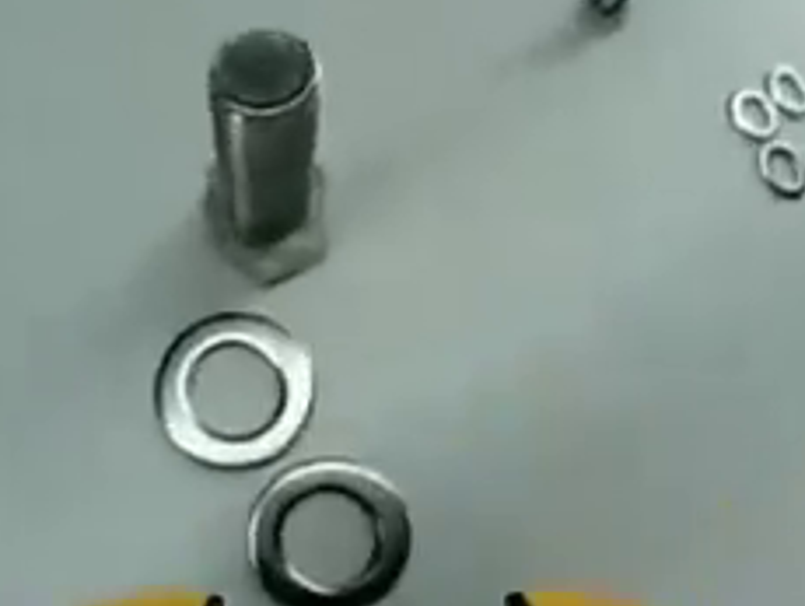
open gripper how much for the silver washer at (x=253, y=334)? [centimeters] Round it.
4 cm.
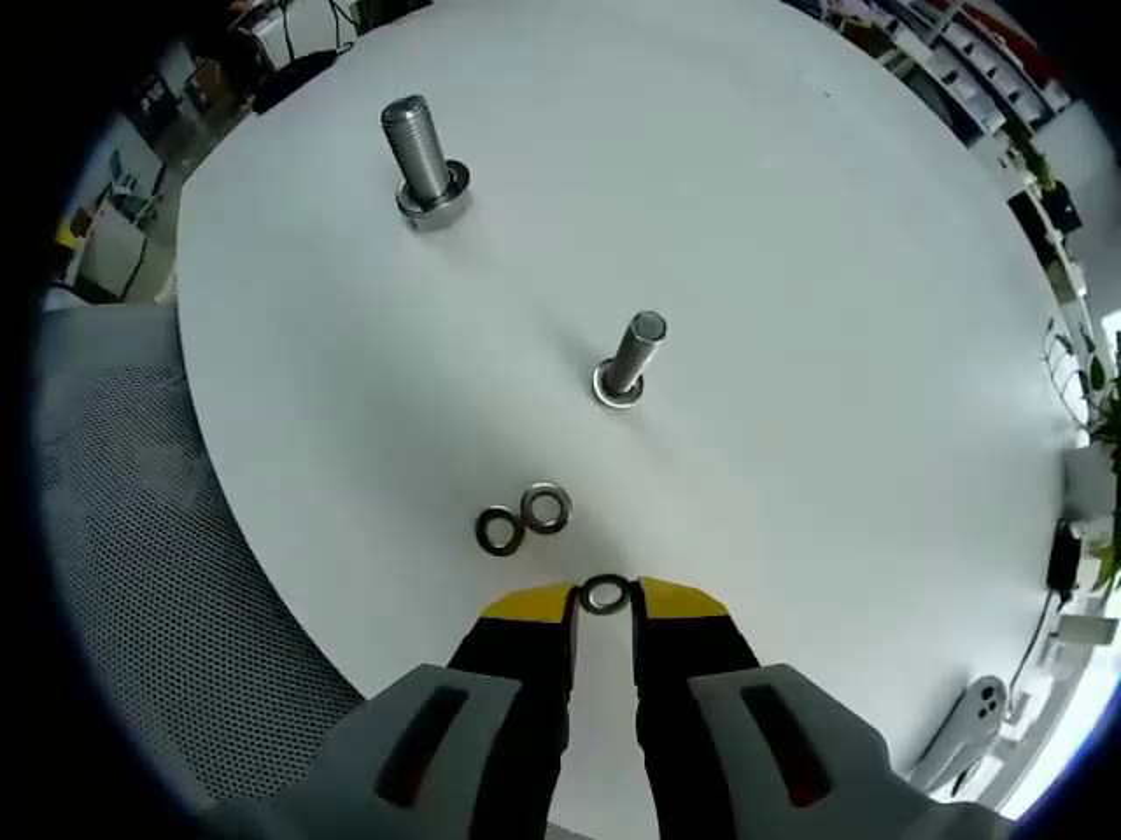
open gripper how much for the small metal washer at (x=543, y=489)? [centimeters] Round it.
2 cm.
